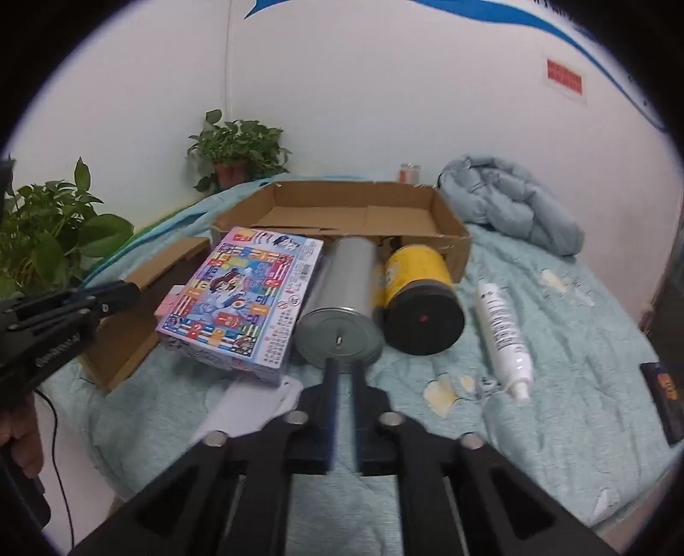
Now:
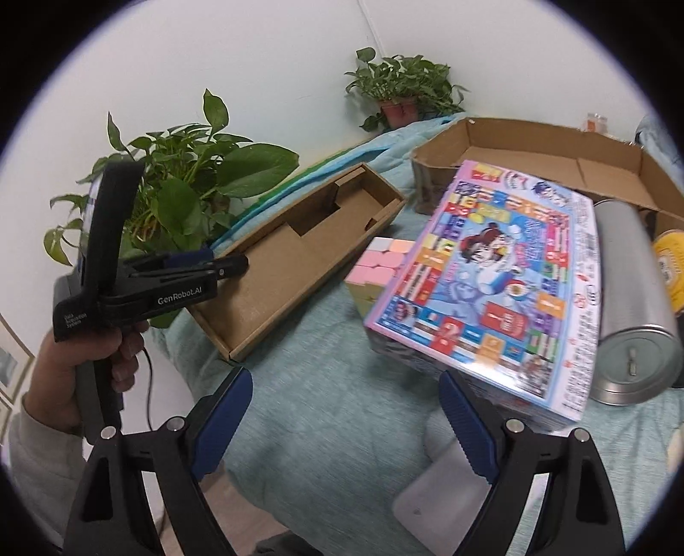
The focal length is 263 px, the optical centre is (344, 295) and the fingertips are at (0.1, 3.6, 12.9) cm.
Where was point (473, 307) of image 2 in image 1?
[211, 315]
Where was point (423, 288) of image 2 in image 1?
[186, 308]
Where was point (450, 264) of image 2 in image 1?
[203, 295]
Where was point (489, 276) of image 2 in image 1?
[223, 298]
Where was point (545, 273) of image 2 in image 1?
[260, 292]
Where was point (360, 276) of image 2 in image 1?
[162, 310]
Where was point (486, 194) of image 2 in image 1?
[237, 250]
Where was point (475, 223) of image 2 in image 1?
[223, 269]
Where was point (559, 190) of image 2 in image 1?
[295, 239]
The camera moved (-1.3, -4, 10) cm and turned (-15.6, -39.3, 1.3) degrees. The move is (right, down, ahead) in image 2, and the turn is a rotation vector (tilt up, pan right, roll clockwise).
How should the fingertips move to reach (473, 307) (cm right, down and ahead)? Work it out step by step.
In image 1: (211, 315)
Lens distortion: too large to triangulate
Estimated depth ≈ 11.8 cm
Right of the camera ≈ 6.4 cm
Down from the camera ≈ 0.6 cm
From the fingertips = (right, down, depth) − fingertips = (6.4, 0.6, 11.8) − (0.1, 3.6, 12.9) = (6.3, -3.0, -1.1) cm
Would the fingertips close on that exact spot? no
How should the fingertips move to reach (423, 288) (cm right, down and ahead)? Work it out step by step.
In image 1: (186, 308)
Lens distortion: too large to triangulate
Estimated depth ≈ 13.1 cm
Right of the camera ≈ 4.1 cm
Down from the camera ≈ -0.3 cm
From the fingertips = (right, down, depth) − fingertips = (4.1, -0.3, 13.1) − (0.1, 3.6, 12.9) = (4.0, -3.9, 0.2) cm
Would the fingertips close on that exact spot? no
